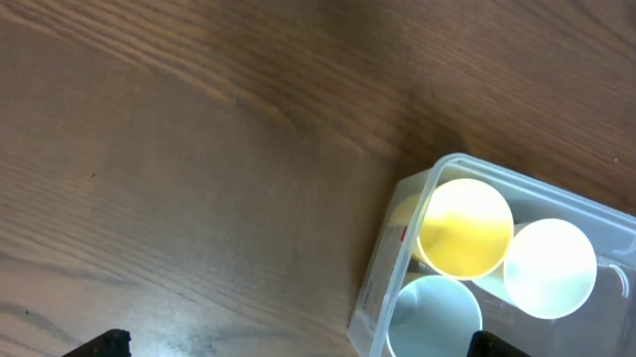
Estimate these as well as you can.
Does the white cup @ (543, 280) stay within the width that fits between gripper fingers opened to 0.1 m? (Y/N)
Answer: Y
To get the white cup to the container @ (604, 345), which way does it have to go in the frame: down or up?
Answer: Down
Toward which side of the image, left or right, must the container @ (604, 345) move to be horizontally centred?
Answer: Left
